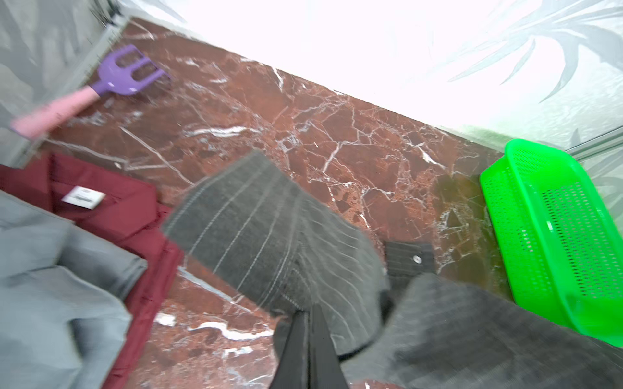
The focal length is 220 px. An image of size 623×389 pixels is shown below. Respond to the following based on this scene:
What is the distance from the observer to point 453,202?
0.499m

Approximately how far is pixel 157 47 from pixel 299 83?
0.914ft

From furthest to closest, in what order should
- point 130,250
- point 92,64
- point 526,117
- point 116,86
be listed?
point 526,117 → point 92,64 → point 116,86 → point 130,250

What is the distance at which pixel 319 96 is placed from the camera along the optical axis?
1.615ft

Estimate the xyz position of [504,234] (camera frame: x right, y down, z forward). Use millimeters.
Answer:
(421, 83, 471)

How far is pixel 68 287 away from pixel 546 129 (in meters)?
0.968

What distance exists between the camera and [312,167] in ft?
1.382

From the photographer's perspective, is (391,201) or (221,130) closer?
(221,130)

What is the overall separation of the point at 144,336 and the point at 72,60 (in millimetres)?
486

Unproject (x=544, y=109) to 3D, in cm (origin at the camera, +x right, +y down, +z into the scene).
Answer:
(58.3, -19.6, 54.2)

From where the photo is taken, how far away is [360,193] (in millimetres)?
432

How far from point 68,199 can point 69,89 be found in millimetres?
207

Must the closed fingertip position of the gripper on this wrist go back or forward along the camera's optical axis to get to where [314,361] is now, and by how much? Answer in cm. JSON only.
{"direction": "back", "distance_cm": 3.0}

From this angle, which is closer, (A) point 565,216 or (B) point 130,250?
(B) point 130,250

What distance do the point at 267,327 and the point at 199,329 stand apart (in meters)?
0.088

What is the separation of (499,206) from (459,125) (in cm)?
24.0

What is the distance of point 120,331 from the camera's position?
0.225 metres

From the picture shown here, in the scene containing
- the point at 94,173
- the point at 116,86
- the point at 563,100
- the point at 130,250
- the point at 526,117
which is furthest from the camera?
the point at 526,117

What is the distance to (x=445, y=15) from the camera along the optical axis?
0.401 meters

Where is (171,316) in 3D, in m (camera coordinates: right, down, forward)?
(-0.179, 0.147, 0.280)

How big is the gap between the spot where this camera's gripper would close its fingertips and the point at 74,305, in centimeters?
21.2

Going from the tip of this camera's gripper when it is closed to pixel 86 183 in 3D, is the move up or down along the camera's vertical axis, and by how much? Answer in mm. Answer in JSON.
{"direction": "up", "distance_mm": 63}

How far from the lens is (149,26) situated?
0.424 metres

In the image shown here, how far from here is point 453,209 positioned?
49.1 cm

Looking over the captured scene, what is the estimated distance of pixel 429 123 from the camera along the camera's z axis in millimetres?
577

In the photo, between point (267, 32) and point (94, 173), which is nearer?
point (94, 173)

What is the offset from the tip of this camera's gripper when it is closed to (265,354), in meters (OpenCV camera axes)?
(-0.059, 0.153, 0.201)
